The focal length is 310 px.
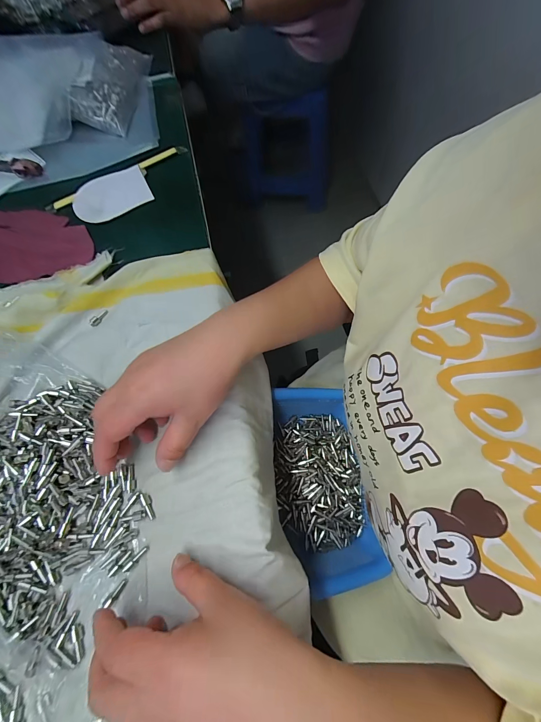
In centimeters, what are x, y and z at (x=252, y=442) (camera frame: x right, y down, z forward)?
(-1.7, 7.3, 27.6)

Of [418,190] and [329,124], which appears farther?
[329,124]

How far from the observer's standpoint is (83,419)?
280 mm

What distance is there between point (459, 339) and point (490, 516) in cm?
10.5

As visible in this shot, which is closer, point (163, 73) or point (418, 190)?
point (418, 190)

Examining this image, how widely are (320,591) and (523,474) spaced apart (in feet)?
0.751

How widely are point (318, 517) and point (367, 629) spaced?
0.517ft

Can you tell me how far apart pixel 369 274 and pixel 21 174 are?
1.618 feet

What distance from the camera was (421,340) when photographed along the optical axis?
0.217 metres

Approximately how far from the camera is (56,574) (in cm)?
24.1

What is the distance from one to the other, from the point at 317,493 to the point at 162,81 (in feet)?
2.221

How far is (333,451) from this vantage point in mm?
410

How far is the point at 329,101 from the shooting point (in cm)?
103.4

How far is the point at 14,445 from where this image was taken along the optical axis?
27.3 centimetres

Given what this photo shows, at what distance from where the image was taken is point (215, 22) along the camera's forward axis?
1.997 ft

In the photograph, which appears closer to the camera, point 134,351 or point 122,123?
point 134,351

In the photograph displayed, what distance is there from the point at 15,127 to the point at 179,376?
1.700ft

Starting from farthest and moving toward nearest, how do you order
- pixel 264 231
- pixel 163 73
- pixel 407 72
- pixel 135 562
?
1. pixel 264 231
2. pixel 407 72
3. pixel 163 73
4. pixel 135 562

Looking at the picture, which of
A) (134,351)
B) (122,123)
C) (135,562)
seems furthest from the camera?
(122,123)

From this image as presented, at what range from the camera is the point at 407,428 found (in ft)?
0.725

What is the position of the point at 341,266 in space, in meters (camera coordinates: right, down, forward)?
(0.069, -0.091, 0.298)

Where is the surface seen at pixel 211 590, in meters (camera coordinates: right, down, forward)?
(-0.039, 0.151, 0.202)

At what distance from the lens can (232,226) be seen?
146.3 centimetres
